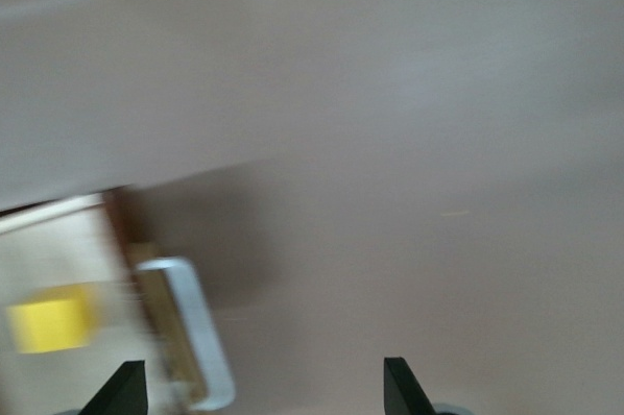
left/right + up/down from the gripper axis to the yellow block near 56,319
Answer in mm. It's 216 millimeters left and 63 millimeters down in the gripper's frame.
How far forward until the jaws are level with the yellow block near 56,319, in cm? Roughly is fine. The yellow block near 56,319: 22 centimeters.
